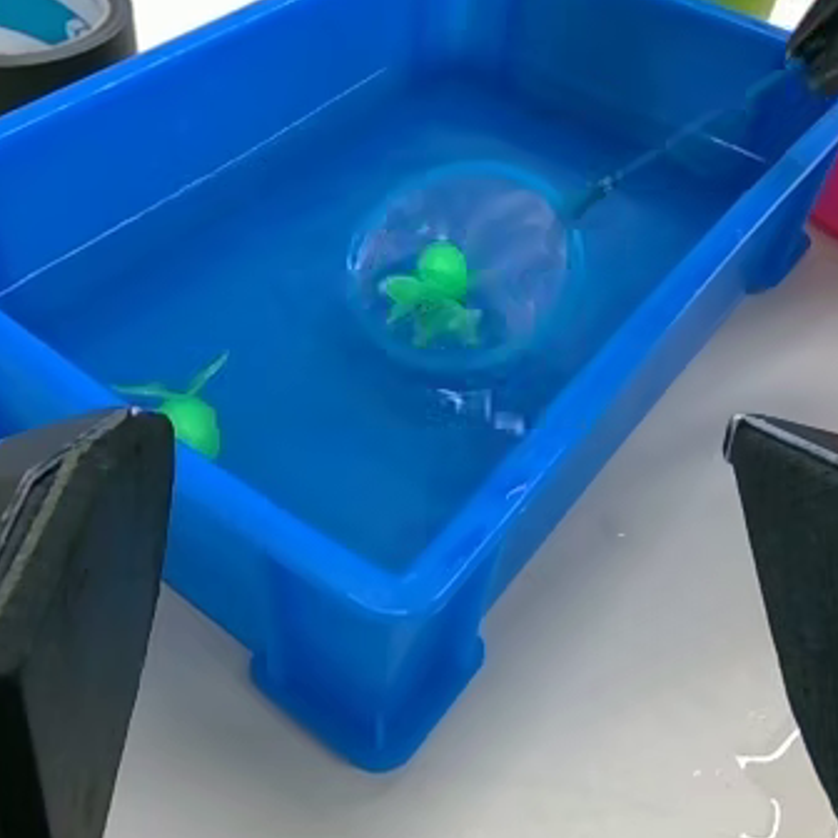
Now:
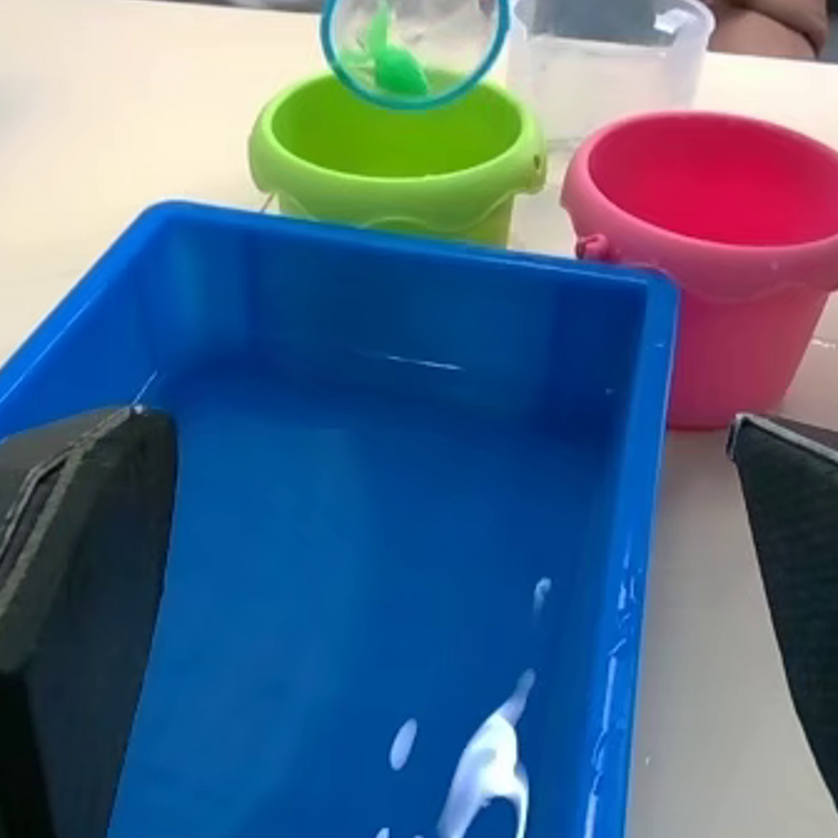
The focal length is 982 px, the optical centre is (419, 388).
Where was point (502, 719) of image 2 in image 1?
hidden
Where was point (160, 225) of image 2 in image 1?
out of view
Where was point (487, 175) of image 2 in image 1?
out of view
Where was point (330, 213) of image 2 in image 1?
out of view
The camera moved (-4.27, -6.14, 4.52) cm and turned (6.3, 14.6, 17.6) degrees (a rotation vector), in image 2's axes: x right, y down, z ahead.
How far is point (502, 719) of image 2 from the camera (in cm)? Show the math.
In image 1: hidden, so can't triangulate
Depth by eye ≈ 25.1 cm
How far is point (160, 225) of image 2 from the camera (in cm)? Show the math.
In image 1: out of view, so can't triangulate
Depth by eye ≈ 33.0 cm
